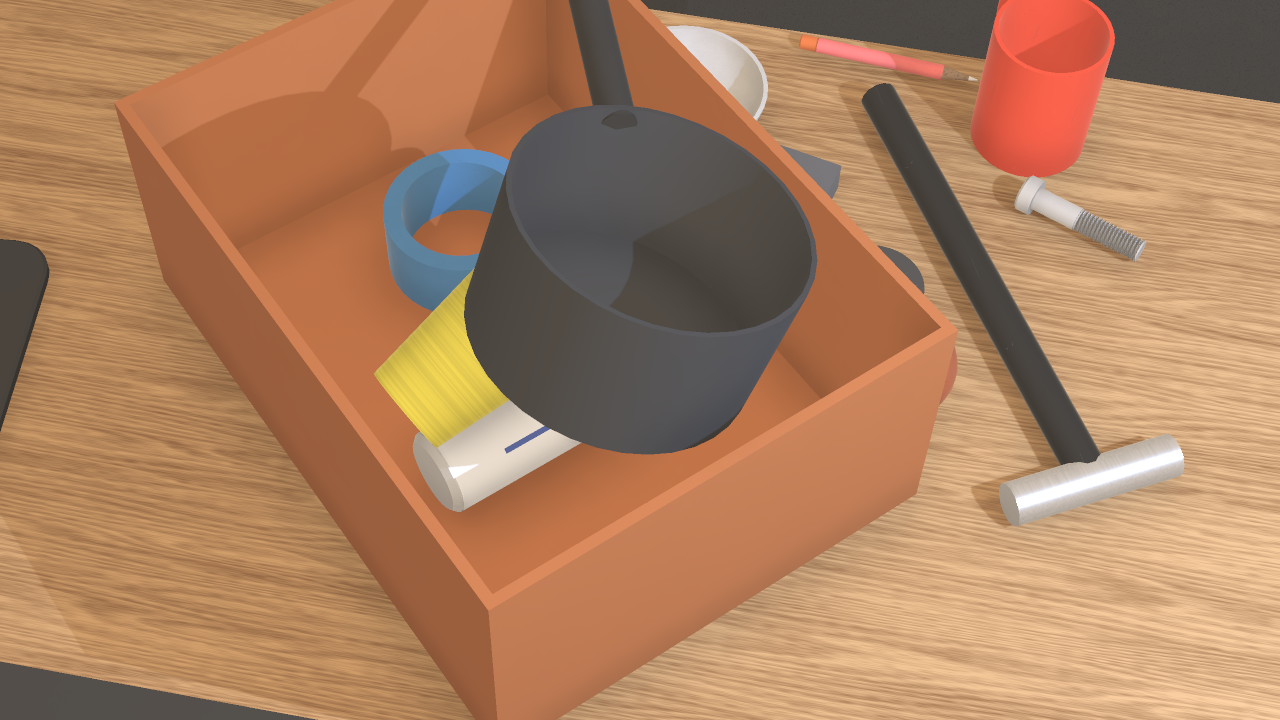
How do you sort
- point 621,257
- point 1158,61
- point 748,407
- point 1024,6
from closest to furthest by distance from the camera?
point 621,257, point 748,407, point 1024,6, point 1158,61

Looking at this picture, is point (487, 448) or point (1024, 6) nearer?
point (487, 448)

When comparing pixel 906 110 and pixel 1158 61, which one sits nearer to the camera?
pixel 906 110

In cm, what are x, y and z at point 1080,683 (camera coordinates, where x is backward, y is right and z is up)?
(-116.8, 25.2, -18.5)

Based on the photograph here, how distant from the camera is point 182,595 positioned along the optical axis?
3.895ft

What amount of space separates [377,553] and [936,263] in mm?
426

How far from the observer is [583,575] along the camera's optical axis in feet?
3.39

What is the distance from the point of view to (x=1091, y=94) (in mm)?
1330

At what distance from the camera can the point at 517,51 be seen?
1.36 metres

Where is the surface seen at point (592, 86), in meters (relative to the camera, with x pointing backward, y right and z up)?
(-1.121, -0.026, 0.150)

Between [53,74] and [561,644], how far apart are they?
2.000 ft

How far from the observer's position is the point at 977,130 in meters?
1.39

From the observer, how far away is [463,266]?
1265mm

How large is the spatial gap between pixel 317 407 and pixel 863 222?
42.7 centimetres

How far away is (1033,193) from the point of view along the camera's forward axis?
134.6 cm

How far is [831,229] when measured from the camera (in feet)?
3.78

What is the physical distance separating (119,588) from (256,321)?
0.19 meters

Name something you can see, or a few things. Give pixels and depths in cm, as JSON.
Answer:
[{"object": "pen", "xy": [880, 58], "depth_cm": 143.1}, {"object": "mug", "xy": [1034, 102], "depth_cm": 132.5}]
